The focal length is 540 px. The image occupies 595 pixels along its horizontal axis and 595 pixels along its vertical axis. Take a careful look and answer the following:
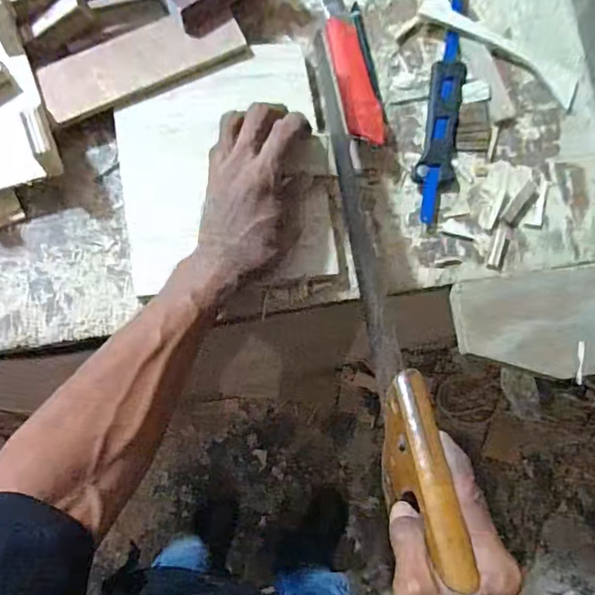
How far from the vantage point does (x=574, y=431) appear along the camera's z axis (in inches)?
53.57

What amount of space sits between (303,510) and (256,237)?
3.235 feet

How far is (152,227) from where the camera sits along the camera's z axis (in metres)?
0.469

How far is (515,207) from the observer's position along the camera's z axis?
52.4cm

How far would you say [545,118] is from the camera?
1.824 feet

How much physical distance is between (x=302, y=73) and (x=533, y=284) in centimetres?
28.3

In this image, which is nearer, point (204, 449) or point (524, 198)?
point (524, 198)

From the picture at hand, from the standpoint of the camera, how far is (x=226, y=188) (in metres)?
0.423

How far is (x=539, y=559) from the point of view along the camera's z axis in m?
1.287

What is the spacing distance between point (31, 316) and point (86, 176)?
13.1 cm

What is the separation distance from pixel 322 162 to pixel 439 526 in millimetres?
308

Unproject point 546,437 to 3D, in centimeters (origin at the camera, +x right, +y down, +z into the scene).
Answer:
(63.4, 36.5, 135.8)

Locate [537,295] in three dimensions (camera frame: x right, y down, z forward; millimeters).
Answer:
(221, 3, 513)

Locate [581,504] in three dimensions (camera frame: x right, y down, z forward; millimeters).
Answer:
(717, 531, 1321)

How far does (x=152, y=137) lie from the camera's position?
0.487 meters

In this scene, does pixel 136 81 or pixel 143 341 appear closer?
pixel 143 341

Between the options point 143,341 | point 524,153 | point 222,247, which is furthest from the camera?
point 524,153

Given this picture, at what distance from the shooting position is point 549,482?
133.8 centimetres

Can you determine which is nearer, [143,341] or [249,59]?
[143,341]

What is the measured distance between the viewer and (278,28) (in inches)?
21.55

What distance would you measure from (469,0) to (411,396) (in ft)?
1.406

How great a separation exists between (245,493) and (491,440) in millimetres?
633

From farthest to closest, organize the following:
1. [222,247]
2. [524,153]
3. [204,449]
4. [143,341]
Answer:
1. [204,449]
2. [524,153]
3. [222,247]
4. [143,341]
